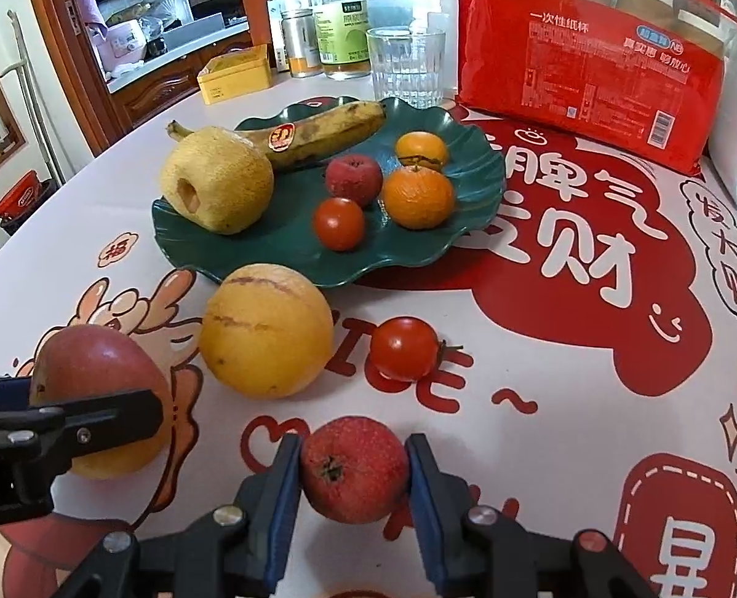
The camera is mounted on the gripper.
Find the depth of the small red hawthorn-like fruit seen at (354,469). 9.6 cm
Can you tell how far the yellow tin seen at (234,73) is from the camera? 43.6 cm
how far away is the cherry tomato seen at (404,349) from the camera in this shot 14.7 cm
